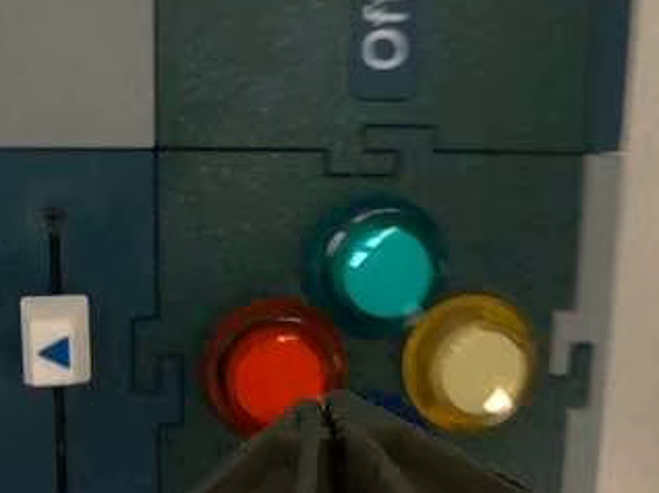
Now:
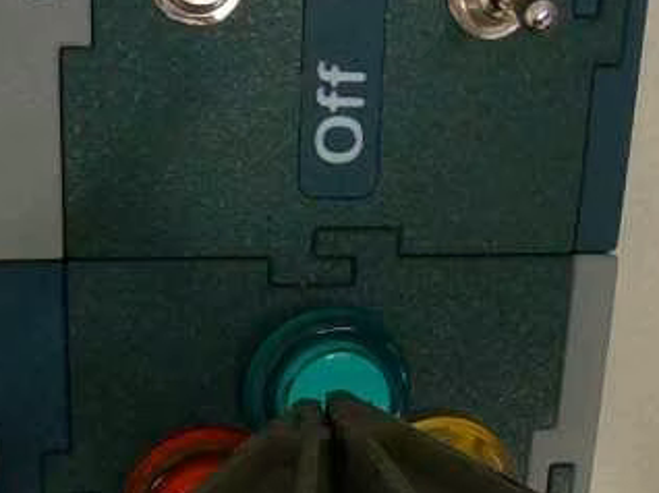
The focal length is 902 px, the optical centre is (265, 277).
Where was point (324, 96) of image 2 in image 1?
[370, 12]
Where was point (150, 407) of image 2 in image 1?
[225, 279]
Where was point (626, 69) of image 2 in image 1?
out of view
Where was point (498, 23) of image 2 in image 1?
out of view
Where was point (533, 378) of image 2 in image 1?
[553, 263]
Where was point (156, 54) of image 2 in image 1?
out of view
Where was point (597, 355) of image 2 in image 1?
[609, 244]
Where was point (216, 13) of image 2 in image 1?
out of view
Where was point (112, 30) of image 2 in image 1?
out of view
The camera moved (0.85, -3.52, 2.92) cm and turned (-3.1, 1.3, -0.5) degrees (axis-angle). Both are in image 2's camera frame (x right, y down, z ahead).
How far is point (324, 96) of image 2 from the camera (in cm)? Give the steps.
In image 1: (370, 12)
Lens distortion: small
With the camera's turn undone = (370, 12) rotated by (3.1, -1.3, 0.5) degrees = (354, -40)
Disparity in y = -40 - 96 = -136 px
Pixels from centre = -40 - 277 = -317 px
Depth = (focal length * move down - pixels from centre * move ahead) / disparity = (902 * (-3.52) - (-317) * 2.92) / (-136) = (-3175.04 - (-925.64)) / (-136) = -2249.4 / (-136) = 16.5 cm
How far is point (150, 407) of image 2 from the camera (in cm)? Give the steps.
In image 1: (225, 279)
Lens distortion: small
With the camera's turn undone = (225, 279) rotated by (3.1, -1.3, 0.5) degrees = (205, 230)
Disparity in y = 230 - 407 = -177 px
Pixels from centre = 230 - 277 = -47 px
Depth = (focal length * move down - pixels from centre * move ahead) / disparity = (902 * (-3.52) - (-47) * 2.92) / (-177) = (-3175.04 - (-137.24)) / (-177) = -3037.8 / (-177) = 17.2 cm
